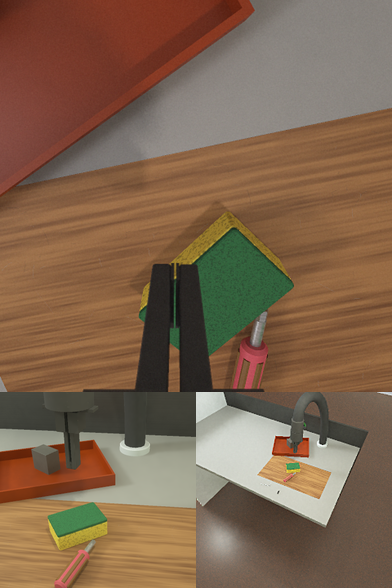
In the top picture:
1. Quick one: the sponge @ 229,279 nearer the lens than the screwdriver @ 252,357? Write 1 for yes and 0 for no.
1
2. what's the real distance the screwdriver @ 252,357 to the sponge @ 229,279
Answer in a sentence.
The estimated distance from the sponge @ 229,279 to the screwdriver @ 252,357 is 8.6 cm.
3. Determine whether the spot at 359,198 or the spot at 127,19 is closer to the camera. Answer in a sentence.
Between the spot at 359,198 and the spot at 127,19, the one that comes first in depth is the spot at 127,19.
